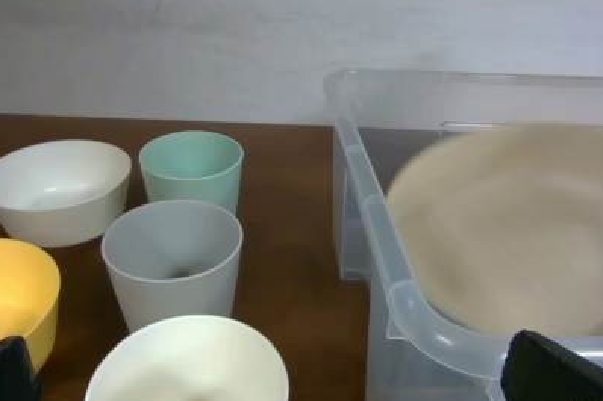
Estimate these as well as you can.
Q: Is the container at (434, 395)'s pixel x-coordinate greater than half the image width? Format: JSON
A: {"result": "yes"}
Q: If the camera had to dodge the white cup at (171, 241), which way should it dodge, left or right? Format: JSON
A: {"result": "right"}
